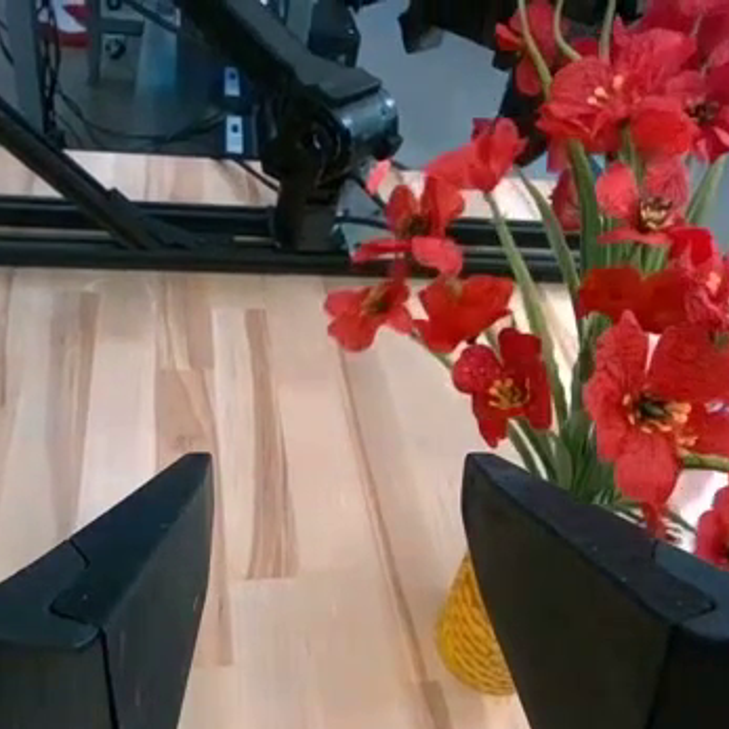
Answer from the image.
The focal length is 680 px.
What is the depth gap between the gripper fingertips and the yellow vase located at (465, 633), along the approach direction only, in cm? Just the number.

18.0

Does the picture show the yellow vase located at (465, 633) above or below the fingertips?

below

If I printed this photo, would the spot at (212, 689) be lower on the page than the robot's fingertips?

yes

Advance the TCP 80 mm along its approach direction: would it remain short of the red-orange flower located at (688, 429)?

no

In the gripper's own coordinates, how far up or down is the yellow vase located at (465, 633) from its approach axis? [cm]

down by 19.1

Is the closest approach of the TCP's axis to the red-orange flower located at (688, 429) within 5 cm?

no

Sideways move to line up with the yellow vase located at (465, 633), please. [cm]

right by 7.8

